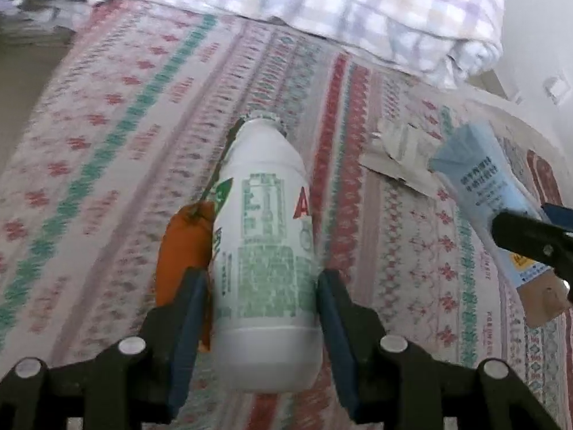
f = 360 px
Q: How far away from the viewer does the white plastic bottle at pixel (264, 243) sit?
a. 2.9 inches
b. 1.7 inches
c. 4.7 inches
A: c.
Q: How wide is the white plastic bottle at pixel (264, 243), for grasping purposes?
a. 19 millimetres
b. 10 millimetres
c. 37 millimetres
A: c.
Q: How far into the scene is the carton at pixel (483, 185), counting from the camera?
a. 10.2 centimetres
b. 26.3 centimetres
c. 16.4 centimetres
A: c.
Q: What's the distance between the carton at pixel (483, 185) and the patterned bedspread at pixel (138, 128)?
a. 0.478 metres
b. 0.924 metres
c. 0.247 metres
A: c.
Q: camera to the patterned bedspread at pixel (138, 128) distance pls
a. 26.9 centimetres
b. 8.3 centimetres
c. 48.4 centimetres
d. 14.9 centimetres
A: a.
